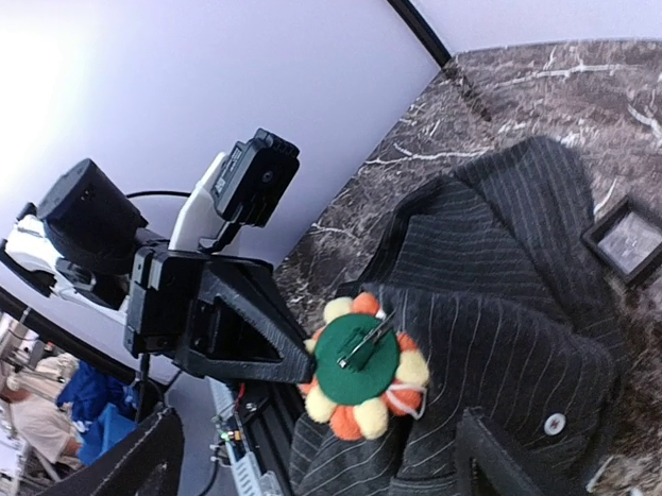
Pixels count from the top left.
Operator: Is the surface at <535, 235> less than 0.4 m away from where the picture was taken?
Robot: yes
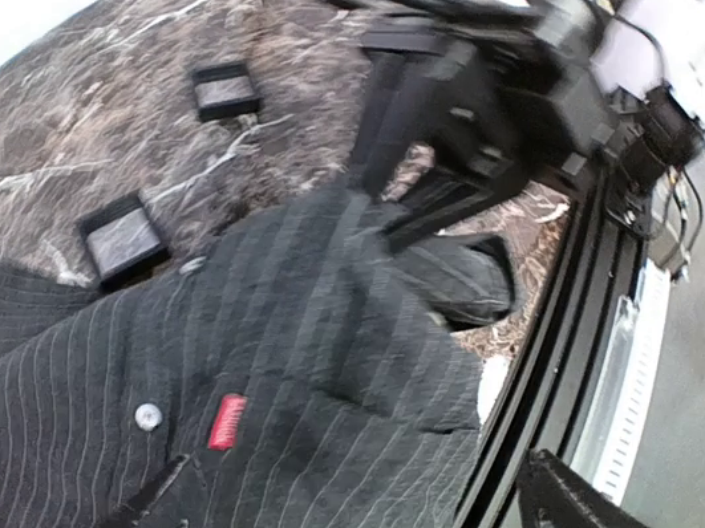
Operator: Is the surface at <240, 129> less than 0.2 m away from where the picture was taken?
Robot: no
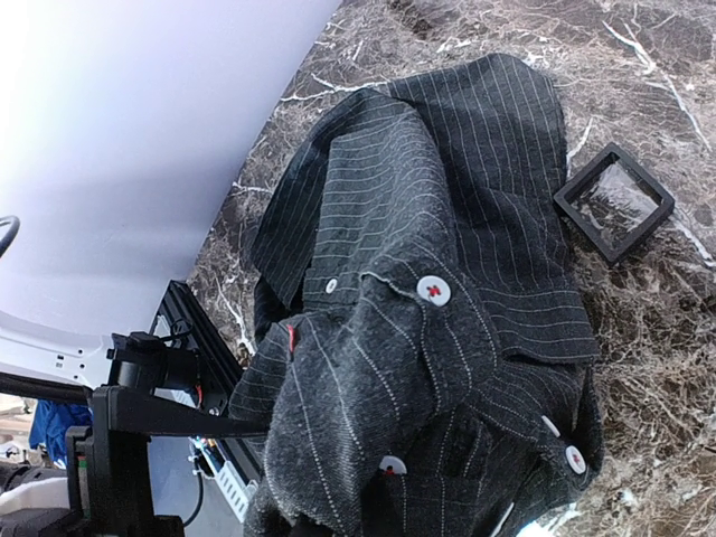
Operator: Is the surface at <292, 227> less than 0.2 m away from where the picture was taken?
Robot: no
